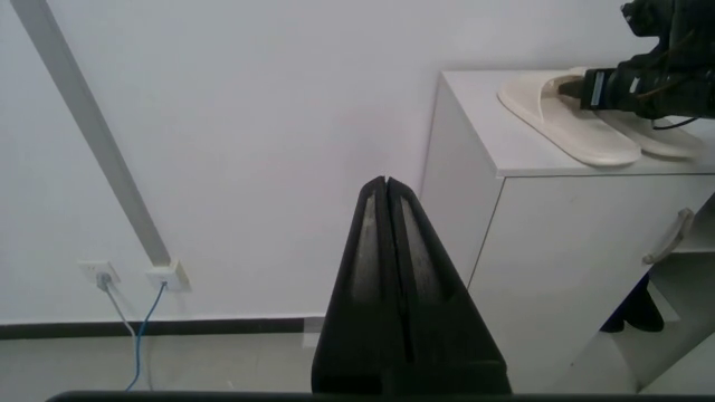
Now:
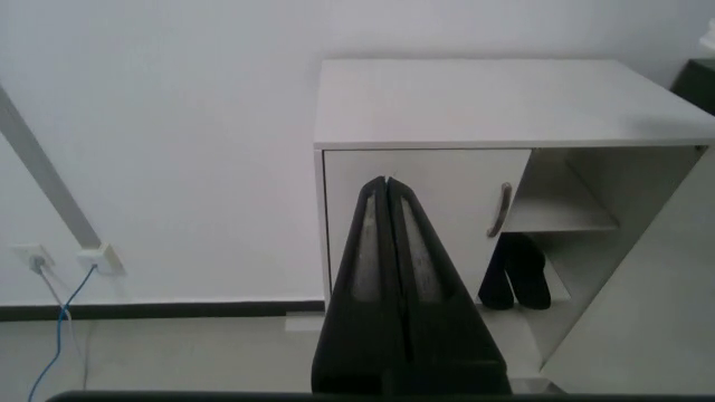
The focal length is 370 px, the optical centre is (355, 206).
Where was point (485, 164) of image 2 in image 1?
[672, 190]
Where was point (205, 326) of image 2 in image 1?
[268, 342]
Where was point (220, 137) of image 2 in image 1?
[314, 151]
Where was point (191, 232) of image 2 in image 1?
[267, 248]
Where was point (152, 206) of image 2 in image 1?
[231, 222]
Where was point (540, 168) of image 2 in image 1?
hidden
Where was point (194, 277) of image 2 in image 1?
[262, 293]
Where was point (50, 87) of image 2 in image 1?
[145, 101]
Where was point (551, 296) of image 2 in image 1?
[663, 319]
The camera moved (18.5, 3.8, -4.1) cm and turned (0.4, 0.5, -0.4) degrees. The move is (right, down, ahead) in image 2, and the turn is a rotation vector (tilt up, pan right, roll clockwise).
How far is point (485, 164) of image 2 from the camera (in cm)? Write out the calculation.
In image 1: (672, 190)
Lens distortion: small
With the camera's turn undone = (672, 190) rotated by (-0.4, -0.5, 0.4) degrees = (666, 195)
Parallax in x = 666 - 485 = 181 px
Pixels from centre = 666 - 355 = 311 px
Depth = (focal length * move right - pixels from centre * move ahead) / parallax = (370 * 18.5 - 311 * (-4.1)) / 181 = (6845 - (-1275.1)) / 181 = 8120.1 / 181 = 44.9 cm
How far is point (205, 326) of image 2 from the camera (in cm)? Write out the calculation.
In image 1: (268, 342)
Lens distortion: small
With the camera's turn undone = (268, 342) rotated by (-0.4, -0.5, 0.4) degrees = (263, 345)
Parallax in x = 263 - 205 = 58 px
Pixels from centre = 263 - 355 = -92 px
Depth = (focal length * move right - pixels from centre * move ahead) / parallax = (370 * 18.5 - (-92) * (-4.1)) / 58 = (6845 - 377.2) / 58 = 6467.8 / 58 = 111.5 cm
